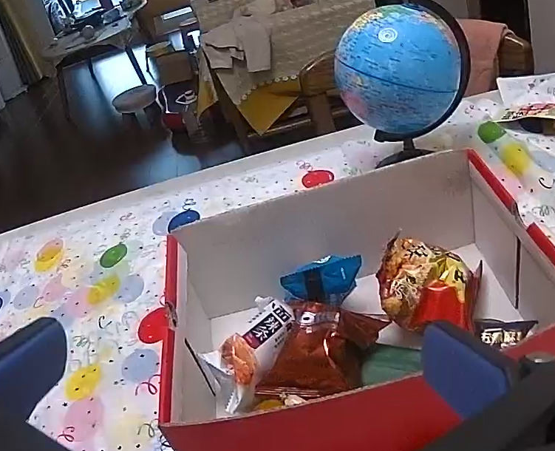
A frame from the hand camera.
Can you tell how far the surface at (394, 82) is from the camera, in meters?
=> 0.526 m.
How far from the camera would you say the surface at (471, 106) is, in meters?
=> 0.742 m.
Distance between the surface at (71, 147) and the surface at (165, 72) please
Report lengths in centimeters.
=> 74.5 cm.
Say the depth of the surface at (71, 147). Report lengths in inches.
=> 123.3 in.
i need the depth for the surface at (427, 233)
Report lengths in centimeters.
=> 51.8 cm.
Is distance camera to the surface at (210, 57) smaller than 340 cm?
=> Yes.
